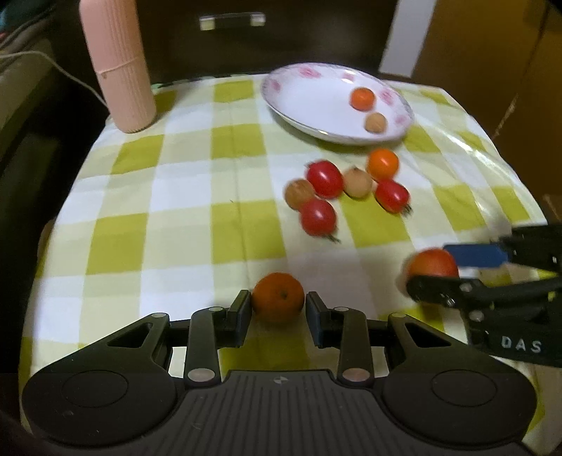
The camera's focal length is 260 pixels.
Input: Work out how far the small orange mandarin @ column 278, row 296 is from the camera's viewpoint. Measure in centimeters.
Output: 14.2 cm from the camera.
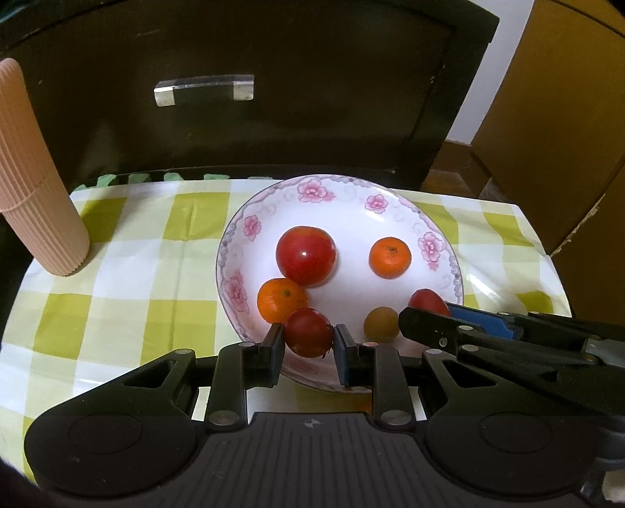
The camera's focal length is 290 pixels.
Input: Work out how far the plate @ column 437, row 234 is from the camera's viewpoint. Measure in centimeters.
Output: 23.2 cm from the camera.
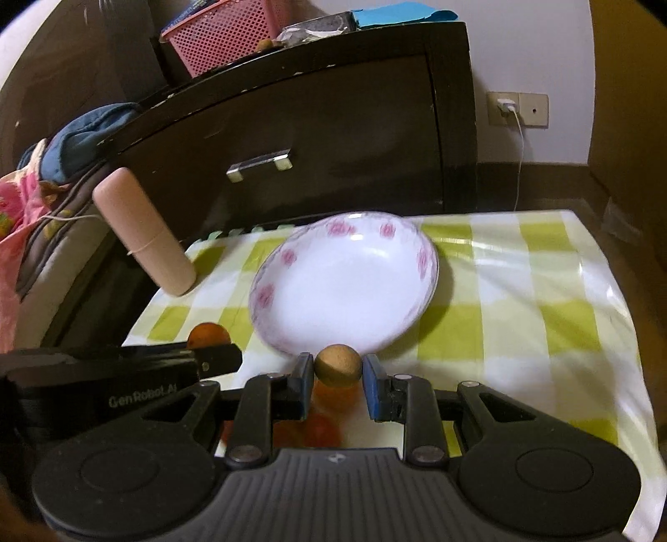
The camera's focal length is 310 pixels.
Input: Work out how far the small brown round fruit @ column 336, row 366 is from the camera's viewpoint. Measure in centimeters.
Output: 13.9 cm from the camera.
